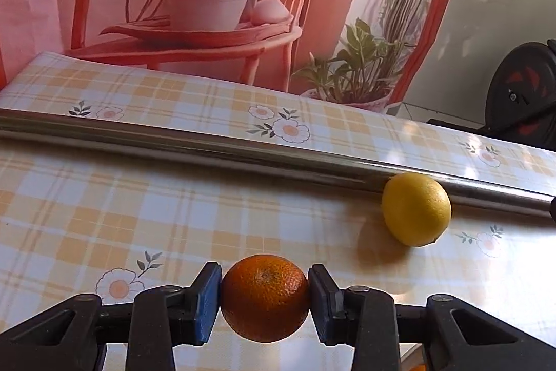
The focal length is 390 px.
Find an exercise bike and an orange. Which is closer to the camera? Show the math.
Exercise bike: pixel (541, 96), depth ~ 102.0 cm
Orange: pixel (262, 293), depth ~ 12.5 cm
Compare the depths: 12.5 < 102.0
Answer: orange
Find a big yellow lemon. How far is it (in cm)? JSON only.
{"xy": [416, 207], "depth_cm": 27.3}
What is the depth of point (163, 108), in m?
0.38
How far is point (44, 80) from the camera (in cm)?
37.9
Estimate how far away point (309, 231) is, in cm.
29.5
